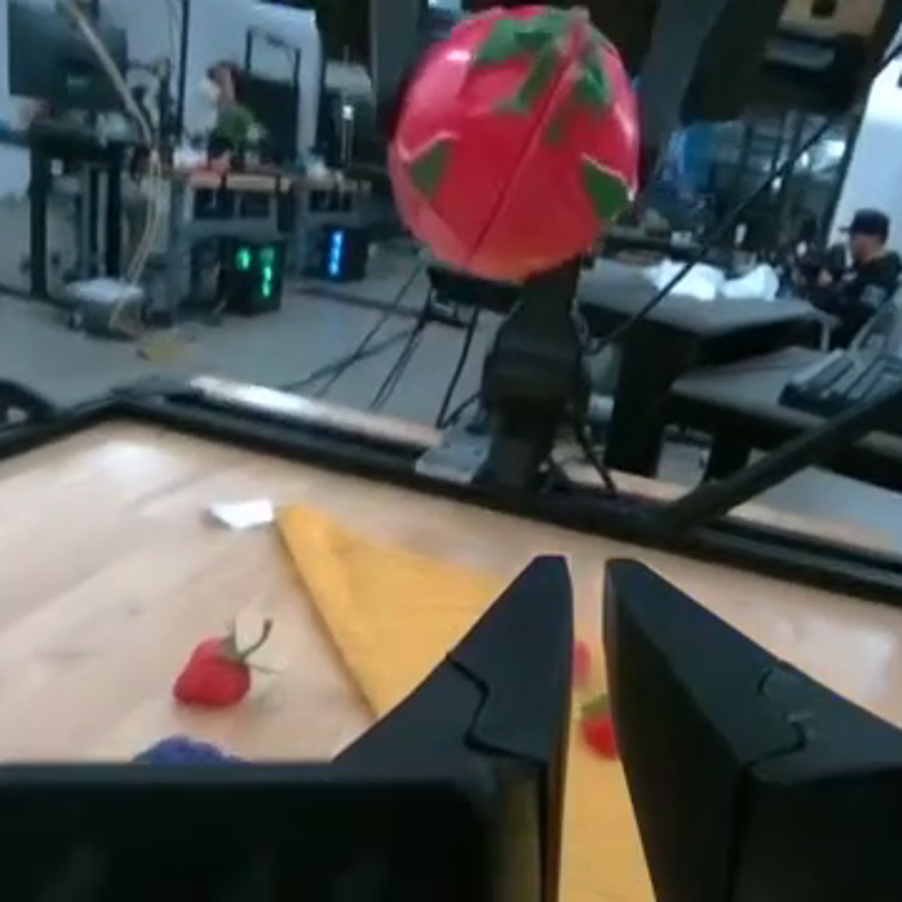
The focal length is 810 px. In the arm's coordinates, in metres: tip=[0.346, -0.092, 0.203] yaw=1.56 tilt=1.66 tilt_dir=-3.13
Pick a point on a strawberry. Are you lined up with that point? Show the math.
Strawberry: pixel (214, 680)
Where the gripper would land if lowered straight down: below the picture
Gap right in the picture ≈ -0.122 m
Gap up in the picture ≈ 0.244 m
Picture right, in the arm's axes = (cos(yaw), sin(yaw)) = (cos(1.56), sin(1.56)) = (0.011, 1.000)
Picture up, in the arm's axes = (-sin(yaw), cos(yaw)) = (-1.000, 0.011)
Move = gap right · picture right + gap up · picture up = -0.122 · (0.011, 1.000) + 0.244 · (-1.000, 0.011) = (-0.245, -0.119) m
Target = tip + move = (0.346, -0.092) + (-0.245, -0.119) = (0.101, -0.211) m
Length of the move = √((-0.245)² + (-0.119)²) = 0.272 m
Lined up (within 0.02 m)? 0.272 ≥ 0.02, so no
